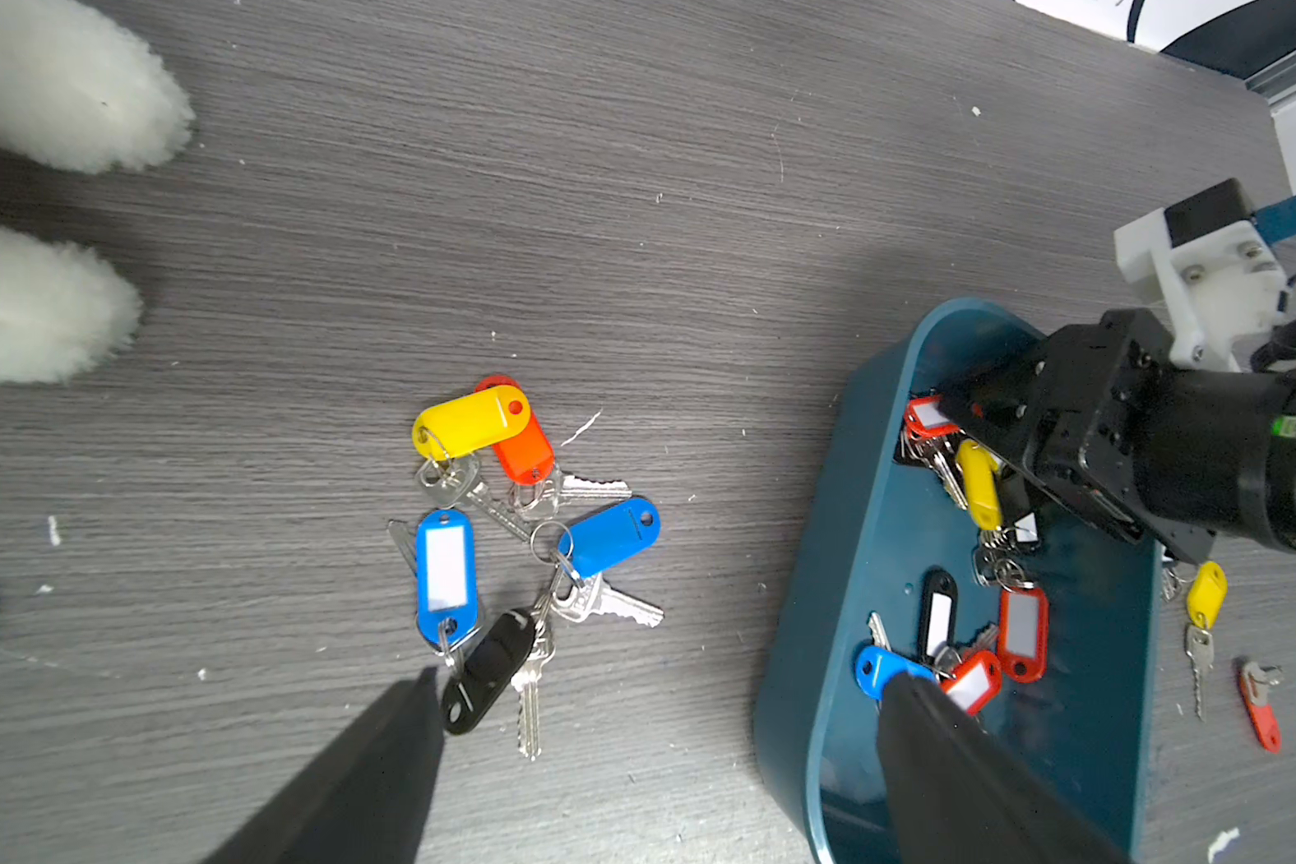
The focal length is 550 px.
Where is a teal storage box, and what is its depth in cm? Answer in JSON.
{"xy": [1099, 714], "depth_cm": 26.0}
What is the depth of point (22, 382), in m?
0.195
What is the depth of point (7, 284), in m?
0.169
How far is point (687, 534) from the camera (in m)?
0.263
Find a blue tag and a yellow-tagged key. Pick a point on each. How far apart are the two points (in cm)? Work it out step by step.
Blue tag: pixel (616, 533), depth ≈ 24.8 cm
Yellow-tagged key: pixel (479, 420), depth ≈ 23.3 cm
Difference across the image ≈ 7.4 cm
Depth difference = 24.8 - 23.3 = 1.5 cm
Distance = √(difference across the image² + depth difference²) = √(7.4² + 1.5²) = 7.6 cm
